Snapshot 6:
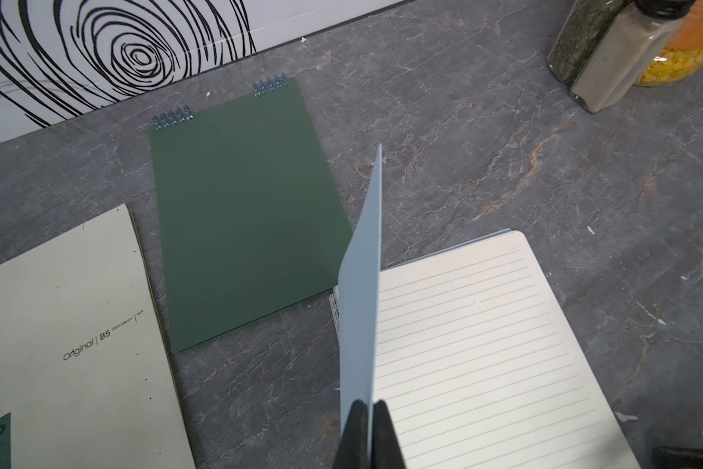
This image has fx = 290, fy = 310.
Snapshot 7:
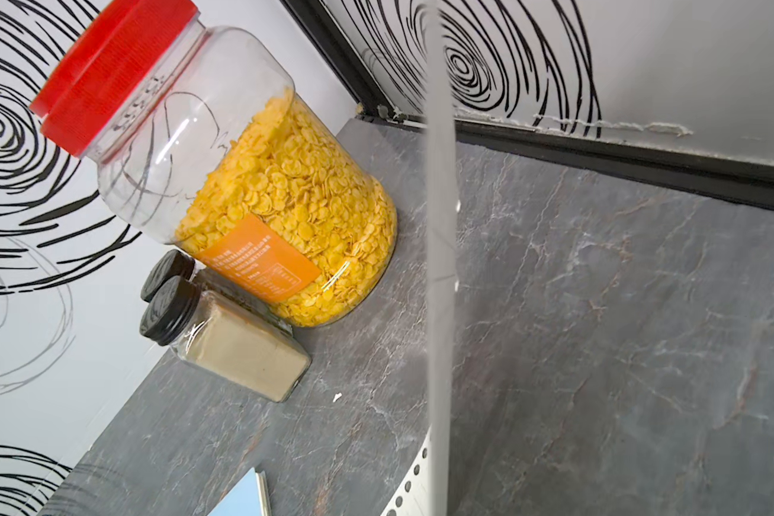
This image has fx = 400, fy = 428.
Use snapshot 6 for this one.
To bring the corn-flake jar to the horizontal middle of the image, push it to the left.
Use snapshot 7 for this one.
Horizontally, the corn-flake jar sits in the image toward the left.
